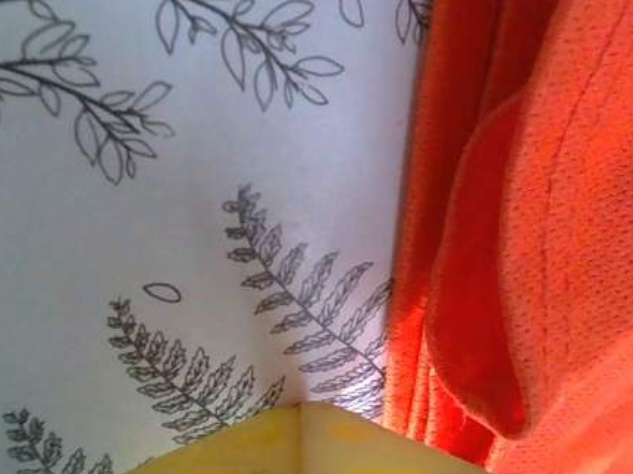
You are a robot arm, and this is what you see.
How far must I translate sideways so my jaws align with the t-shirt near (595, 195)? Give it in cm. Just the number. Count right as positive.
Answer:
4.2
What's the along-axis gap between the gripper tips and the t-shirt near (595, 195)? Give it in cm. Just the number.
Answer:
0.6
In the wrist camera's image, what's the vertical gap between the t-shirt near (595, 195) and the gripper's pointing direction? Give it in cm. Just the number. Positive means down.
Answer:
-4.0
